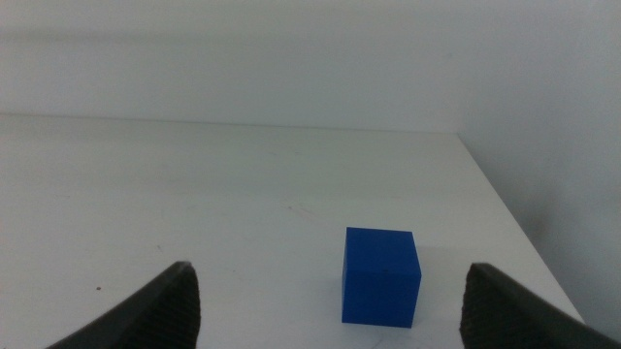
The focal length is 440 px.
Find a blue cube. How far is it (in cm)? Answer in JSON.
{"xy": [381, 276], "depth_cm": 28.6}
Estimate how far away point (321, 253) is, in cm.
38.4
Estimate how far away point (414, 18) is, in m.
0.58
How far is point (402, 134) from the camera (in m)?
0.64
